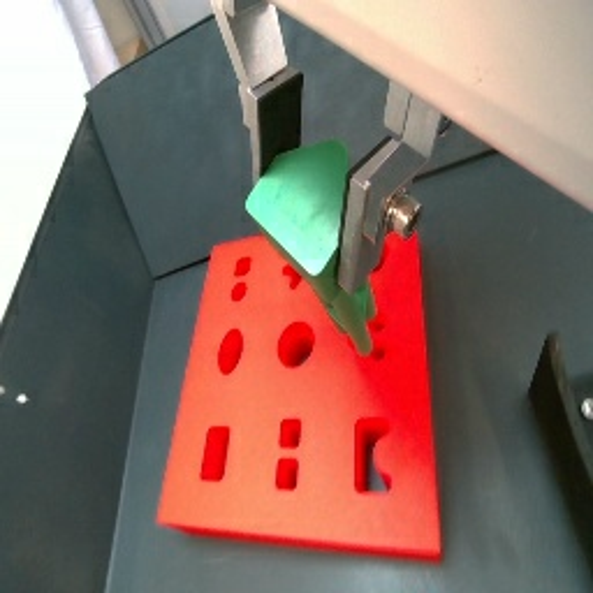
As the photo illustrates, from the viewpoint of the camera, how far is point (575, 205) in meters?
0.347

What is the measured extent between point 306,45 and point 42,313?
36.7cm

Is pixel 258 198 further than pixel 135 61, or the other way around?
pixel 135 61

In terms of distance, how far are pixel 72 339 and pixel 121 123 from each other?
0.227 meters

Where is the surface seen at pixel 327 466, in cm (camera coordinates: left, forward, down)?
(-2.9, 28.1, 9.8)

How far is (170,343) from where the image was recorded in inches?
18.22

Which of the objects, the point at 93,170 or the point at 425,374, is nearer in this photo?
the point at 425,374

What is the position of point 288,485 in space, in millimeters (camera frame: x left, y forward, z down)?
(1, 311, 120)

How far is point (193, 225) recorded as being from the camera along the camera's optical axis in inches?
19.38

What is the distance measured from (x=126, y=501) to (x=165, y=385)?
0.102 m

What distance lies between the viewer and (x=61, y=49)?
50.0 cm

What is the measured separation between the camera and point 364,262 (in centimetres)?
12.9

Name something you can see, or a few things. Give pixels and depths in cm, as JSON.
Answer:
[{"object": "large flat red board", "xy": [302, 441], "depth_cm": 29.6}]

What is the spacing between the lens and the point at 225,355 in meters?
0.375

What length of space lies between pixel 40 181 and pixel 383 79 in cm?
40.7

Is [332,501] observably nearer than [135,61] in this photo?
Yes

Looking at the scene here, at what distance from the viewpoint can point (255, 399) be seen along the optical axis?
32.7 cm

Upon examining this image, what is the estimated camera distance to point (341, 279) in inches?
5.32
